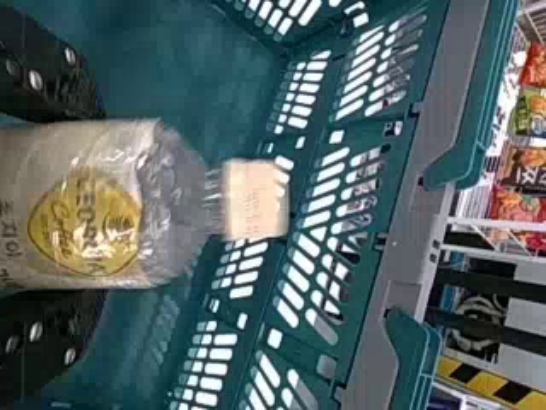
Work out how far the surface at <434, 62> is from the camera's viewpoint. Measure in mm. -> 261 millimeters.
Point to the cap, then give the depth in mm. -> <256, 199>, 152 millimeters
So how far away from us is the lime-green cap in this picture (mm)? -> The camera can't see the lime-green cap from here.
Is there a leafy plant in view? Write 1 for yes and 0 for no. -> 0
The surface at <280, 122> — depth (mm)? -> 394 millimeters.
